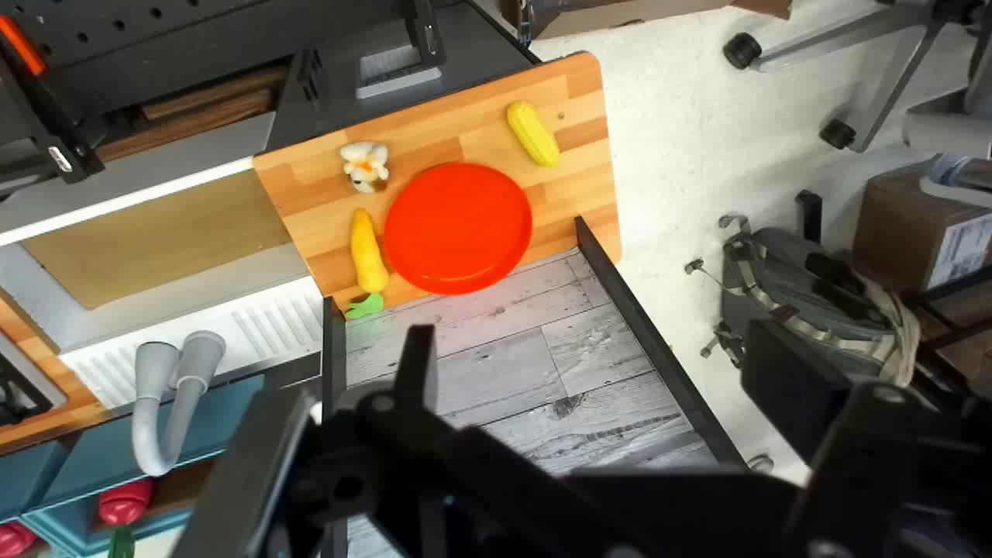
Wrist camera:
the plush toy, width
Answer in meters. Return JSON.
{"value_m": 0.048}
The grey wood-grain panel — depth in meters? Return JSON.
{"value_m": 0.617}
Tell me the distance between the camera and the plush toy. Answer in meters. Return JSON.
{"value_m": 0.609}
